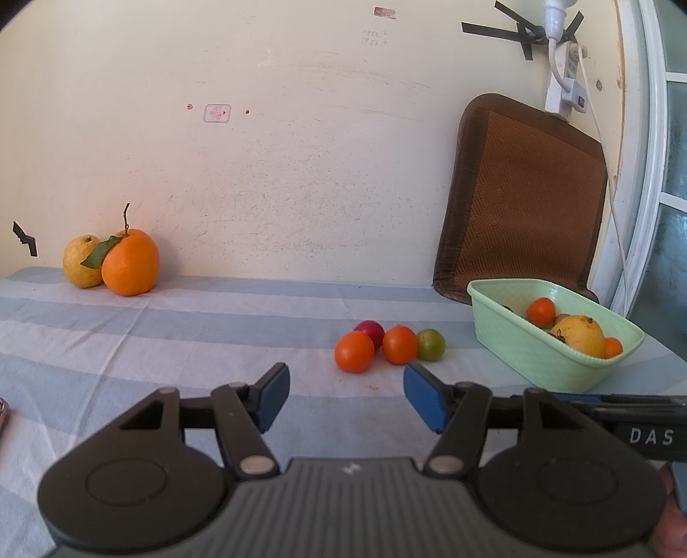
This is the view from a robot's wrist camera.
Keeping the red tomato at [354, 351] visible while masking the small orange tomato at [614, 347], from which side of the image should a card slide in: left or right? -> Right
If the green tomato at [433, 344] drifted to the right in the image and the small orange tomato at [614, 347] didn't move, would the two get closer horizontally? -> Yes
